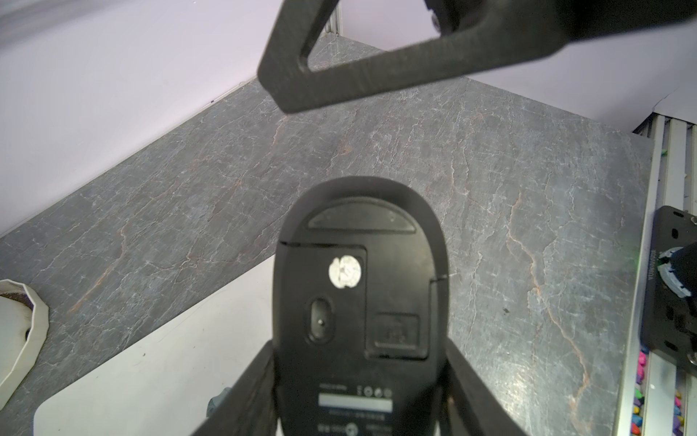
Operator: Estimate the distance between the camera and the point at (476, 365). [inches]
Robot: Around 9.6 inches.
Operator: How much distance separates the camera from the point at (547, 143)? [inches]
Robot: Around 15.8 inches.
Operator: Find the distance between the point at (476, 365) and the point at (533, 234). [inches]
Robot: Around 7.0 inches.
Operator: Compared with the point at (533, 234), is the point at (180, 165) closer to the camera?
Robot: Nope.
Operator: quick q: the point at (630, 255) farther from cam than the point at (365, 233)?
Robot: Yep.
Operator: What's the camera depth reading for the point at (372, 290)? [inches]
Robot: Around 2.9 inches.
